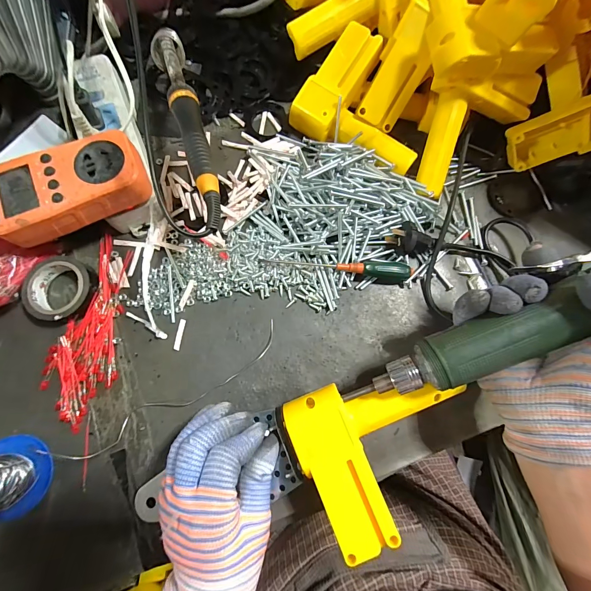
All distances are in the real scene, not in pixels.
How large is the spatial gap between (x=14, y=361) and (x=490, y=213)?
0.508 meters

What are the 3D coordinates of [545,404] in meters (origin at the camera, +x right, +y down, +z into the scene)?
(0.159, 0.069, 0.194)

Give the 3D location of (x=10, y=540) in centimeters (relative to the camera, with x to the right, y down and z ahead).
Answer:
(-23.3, 20.0, 24.9)

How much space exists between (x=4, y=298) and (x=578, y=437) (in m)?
0.456

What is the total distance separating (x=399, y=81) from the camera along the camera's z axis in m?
0.313

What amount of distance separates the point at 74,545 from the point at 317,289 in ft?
0.986

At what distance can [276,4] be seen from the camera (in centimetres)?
34.1

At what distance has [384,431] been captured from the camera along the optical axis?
279 millimetres

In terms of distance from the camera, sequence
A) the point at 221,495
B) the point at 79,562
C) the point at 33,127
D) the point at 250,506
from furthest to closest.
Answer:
the point at 33,127, the point at 79,562, the point at 250,506, the point at 221,495

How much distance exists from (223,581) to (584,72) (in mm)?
541

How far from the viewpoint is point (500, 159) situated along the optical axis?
353 millimetres

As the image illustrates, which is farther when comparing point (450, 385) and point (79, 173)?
point (79, 173)

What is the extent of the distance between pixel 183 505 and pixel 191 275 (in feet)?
0.626

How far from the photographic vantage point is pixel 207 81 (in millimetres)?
351

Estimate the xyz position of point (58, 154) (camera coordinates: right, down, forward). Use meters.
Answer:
(-0.205, -0.122, 0.264)

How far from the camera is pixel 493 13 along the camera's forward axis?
248 mm

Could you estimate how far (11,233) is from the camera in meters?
0.249

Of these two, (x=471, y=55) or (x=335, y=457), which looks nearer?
(x=335, y=457)

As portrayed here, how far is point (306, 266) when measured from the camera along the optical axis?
309mm

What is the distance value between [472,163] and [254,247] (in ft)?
0.893

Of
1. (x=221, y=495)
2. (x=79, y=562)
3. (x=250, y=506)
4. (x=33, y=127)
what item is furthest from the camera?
(x=33, y=127)

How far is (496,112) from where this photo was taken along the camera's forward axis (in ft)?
1.048

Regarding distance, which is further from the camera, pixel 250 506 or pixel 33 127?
pixel 33 127
